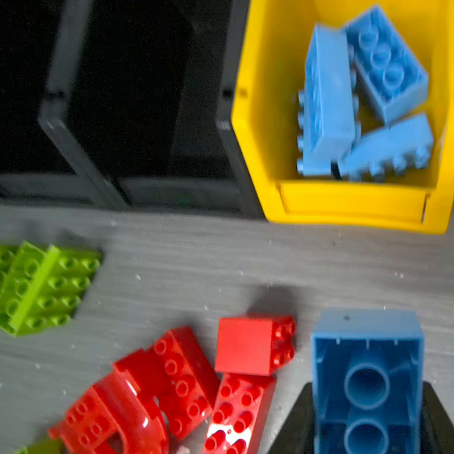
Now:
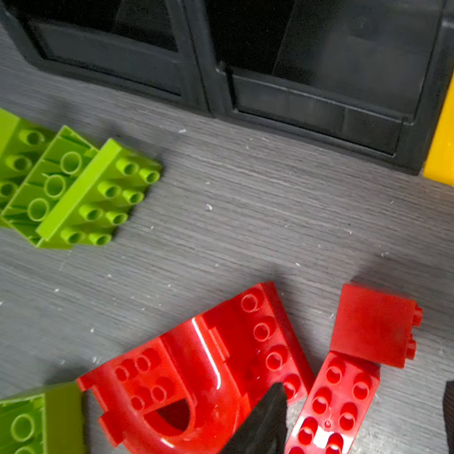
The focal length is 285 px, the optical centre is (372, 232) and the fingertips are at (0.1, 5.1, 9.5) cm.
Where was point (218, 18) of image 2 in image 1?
[96, 149]
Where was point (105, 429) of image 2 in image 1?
out of view
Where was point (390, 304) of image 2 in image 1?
[256, 327]
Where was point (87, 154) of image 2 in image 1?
[41, 259]
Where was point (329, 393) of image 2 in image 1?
[229, 406]
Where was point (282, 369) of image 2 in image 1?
[189, 394]
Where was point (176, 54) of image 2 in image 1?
[78, 177]
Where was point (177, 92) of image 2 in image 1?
[90, 201]
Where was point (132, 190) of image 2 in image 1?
[79, 277]
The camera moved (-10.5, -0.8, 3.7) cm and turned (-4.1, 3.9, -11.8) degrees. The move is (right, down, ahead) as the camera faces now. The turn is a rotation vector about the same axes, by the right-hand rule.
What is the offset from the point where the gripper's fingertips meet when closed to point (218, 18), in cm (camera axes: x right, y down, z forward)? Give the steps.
Same point in image 1: (96, 149)
Lens distortion: small
With the camera's turn undone = (96, 149) rotated by (4.1, -3.9, 11.8) degrees = (74, 56)
Disparity in x = 74 − 218 = -144 px
Pixels from centre = 74 − 372 = -298 px
Depth = (focal length × move right − pixels from centre × move ahead) ÷ disparity = (285 × (-10.5) − (-298) × 3.7) ÷ (-144) = (-2992.5 − (-1102.6)) ÷ (-144) = -1889.9 ÷ (-144) = 13.1 cm
Right of the camera ≈ -7.1 cm
Down from the camera ≈ -9.2 cm
Offset = (right, down, depth) − fingertips = (-7.1, -9.2, 13.1) − (0.1, 5.1, 9.5) = (-7.2, -14.3, 3.6) cm
Between the fingers? no
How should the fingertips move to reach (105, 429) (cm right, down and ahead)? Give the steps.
Same point in image 1: out of view, so can't triangulate
Depth by eye ≈ 16.1 cm
Right of the camera ≈ -15.1 cm
Down from the camera ≈ 10.4 cm
Offset = (right, down, depth) − fingertips = (-15.1, 10.4, 16.1) − (0.1, 5.1, 9.5) = (-15.2, 5.3, 6.6) cm
Between the fingers? no
